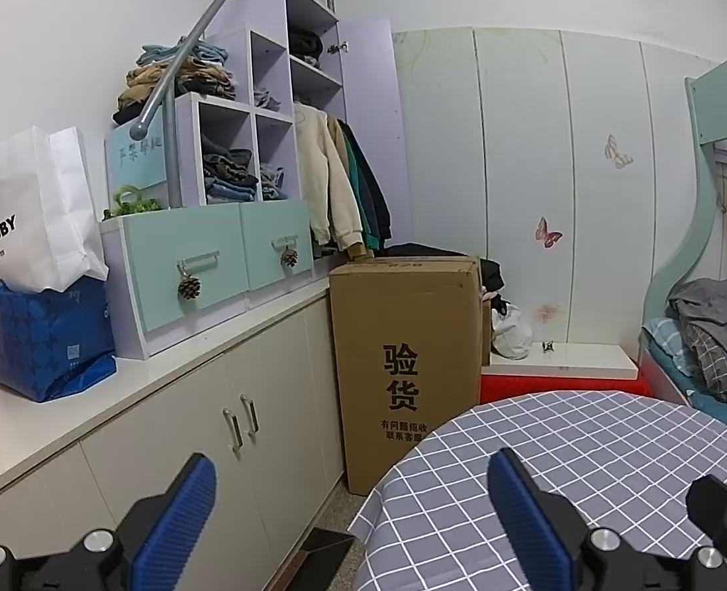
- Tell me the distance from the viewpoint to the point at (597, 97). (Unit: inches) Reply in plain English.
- I'd say 57.5 inches.
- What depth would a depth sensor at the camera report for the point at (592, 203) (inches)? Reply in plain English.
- About 62.2 inches from the camera.
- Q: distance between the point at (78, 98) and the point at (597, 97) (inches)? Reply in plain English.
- About 77.0 inches, straight-line.
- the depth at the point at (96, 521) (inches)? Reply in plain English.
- It's roughly 18.3 inches from the lens.
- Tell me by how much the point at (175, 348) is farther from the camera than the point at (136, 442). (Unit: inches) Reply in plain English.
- The point at (175, 348) is farther by 9.1 inches.
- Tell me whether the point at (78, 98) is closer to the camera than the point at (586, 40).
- Yes
